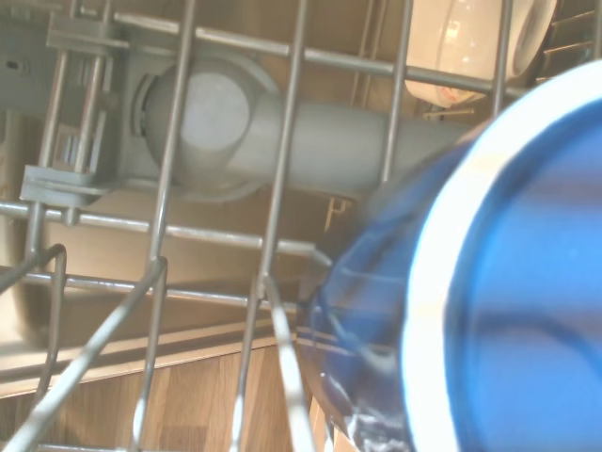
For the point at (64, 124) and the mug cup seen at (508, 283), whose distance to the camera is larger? the point at (64, 124)
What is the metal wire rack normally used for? Holding dishes while they're washed.
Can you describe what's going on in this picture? This is a close view of a metal wire dishwasher rack with a shiny blue, rounded piece of dishware on the right and a white one near the top. Behind the wires is a gray plastic spray arm assembly. A wood-look surface shows at the bottom.
